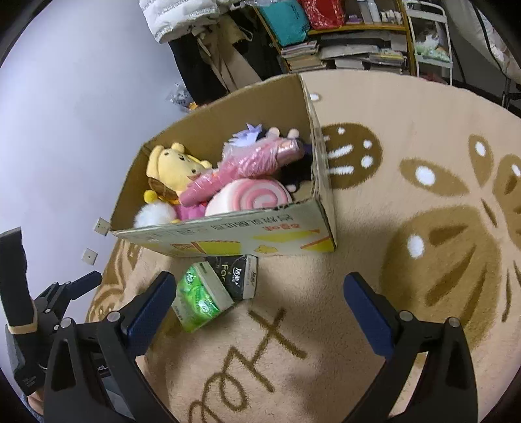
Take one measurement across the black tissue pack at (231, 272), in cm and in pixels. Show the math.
True size ≈ 4.7 cm
Edge pixels: (231, 256), (233, 300)
Apparent size = √((233 - 231)² + (300 - 256)²) = 44 px
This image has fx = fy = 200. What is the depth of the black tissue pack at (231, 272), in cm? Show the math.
Distance = focal length · true size / apparent size = 200 · 4.7 / 44 = 21.4 cm
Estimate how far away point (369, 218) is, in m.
0.180
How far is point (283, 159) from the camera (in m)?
0.162
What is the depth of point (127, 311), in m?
0.065
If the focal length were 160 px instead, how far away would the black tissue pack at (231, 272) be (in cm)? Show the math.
Distance = focal length · true size / apparent size = 160 · 4.7 / 44 = 17.1 cm
